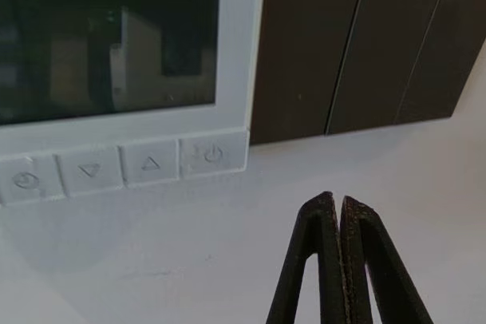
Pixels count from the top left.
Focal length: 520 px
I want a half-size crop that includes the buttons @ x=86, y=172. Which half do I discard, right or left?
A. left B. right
B
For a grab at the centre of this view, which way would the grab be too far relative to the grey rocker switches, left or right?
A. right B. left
B
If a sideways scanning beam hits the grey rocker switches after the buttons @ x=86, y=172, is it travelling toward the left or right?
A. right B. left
A
